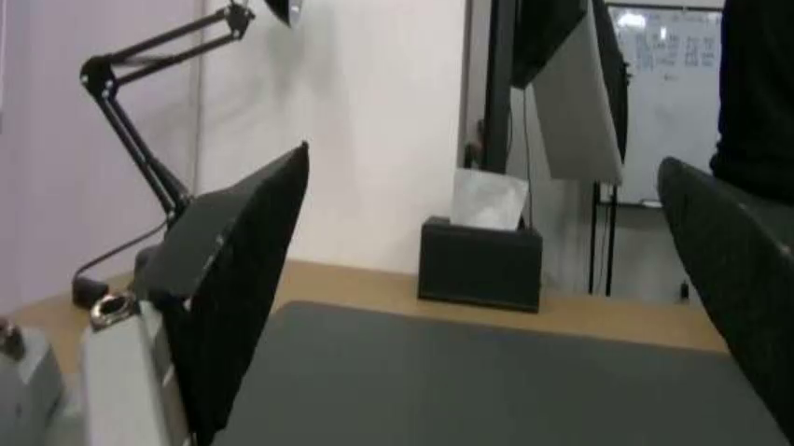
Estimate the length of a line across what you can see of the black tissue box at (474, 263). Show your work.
True span ≈ 19.3 cm
Opposite edges: (420, 257), (540, 271)
Apparent span = sqrt((540 - 420)^2 + (271 - 257)^2) = 121 px
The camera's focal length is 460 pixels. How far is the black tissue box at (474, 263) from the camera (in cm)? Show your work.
Depth = focal length * true span / apparent span = 460 * 19.3 / 121 = 73.4 cm
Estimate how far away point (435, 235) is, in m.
0.731
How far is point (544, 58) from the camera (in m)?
1.132
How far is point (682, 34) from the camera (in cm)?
269.3
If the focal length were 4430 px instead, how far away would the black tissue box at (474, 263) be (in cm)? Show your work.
Depth = focal length * true span / apparent span = 4430 * 19.3 / 121 = 706.6 cm
